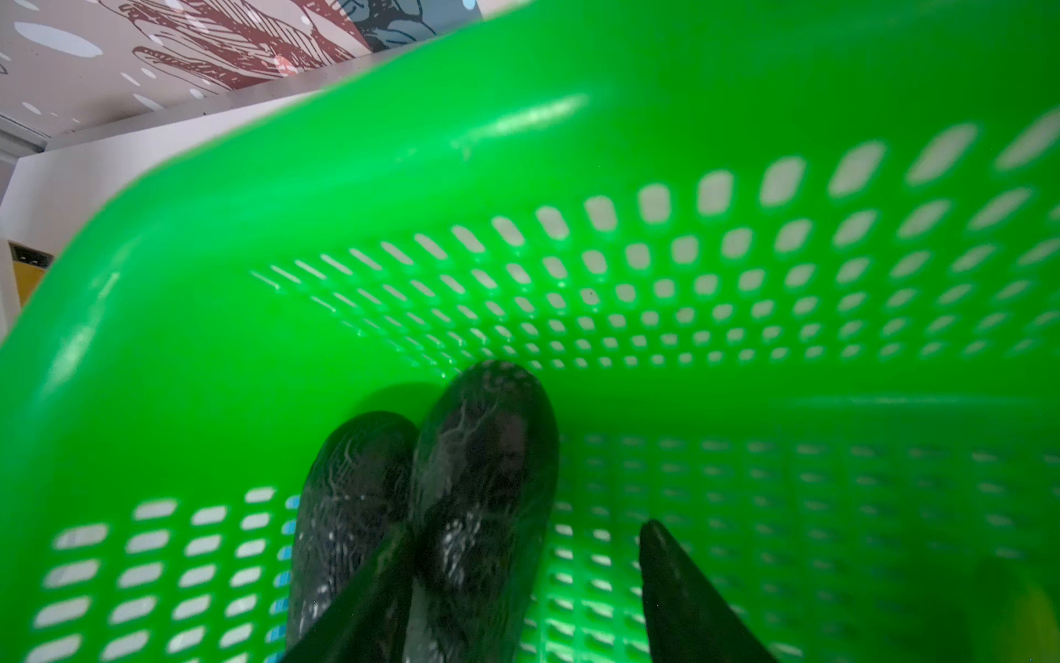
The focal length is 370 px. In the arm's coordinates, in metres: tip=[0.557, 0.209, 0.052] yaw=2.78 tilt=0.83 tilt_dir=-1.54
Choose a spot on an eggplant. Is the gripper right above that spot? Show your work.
Eggplant: at (488, 447)
Spot straight below the gripper: (529, 539)
Gap right in the image ~ -0.003 m
Gap up in the image ~ 0.021 m
Image right, in the arm's axes = (cos(yaw), sin(yaw)) = (cos(2.78), sin(2.78)) = (-0.935, 0.354)
Image up, in the arm's axes = (-sin(yaw), cos(yaw)) = (-0.354, -0.935)
Move = gap right * image right + gap up * image up = -0.003 * (-0.935, 0.354) + 0.021 * (-0.354, -0.935) = (-0.005, -0.021) m
Goal = tip + move = (0.557, 0.209) + (-0.005, -0.021) = (0.552, 0.188) m
Distance to move = sqrt((-0.005)**2 + (-0.021)**2) = 0.022 m
Lined up (within 0.02 m)? 0.022 >= 0.02, so no
